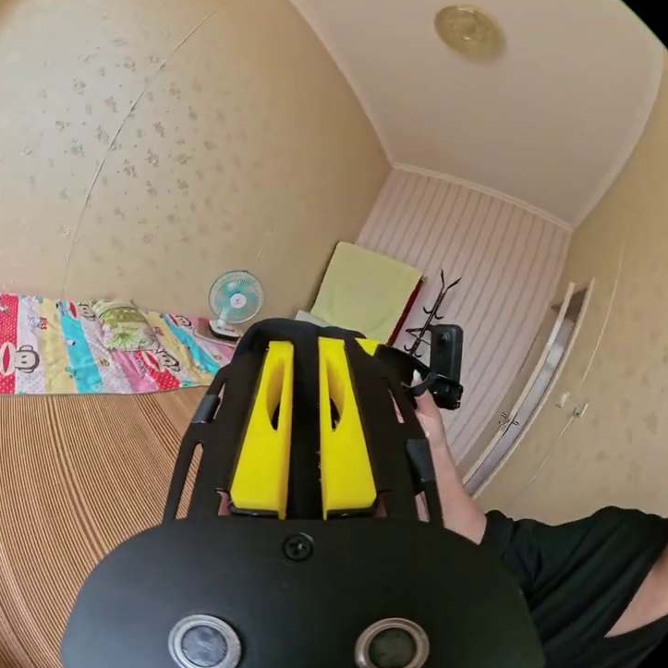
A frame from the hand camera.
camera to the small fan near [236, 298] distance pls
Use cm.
Maybe 183.9 cm.

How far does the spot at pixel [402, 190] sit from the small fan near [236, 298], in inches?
That's roughly 97.6 in.

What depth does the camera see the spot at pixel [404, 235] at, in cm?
It's roughly 293.6 cm from the lens.

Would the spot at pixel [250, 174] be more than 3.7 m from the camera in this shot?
no

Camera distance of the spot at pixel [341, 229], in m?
It's about 2.909 m away.

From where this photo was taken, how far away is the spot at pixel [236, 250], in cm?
The spot at pixel [236, 250] sits about 200.9 cm away.

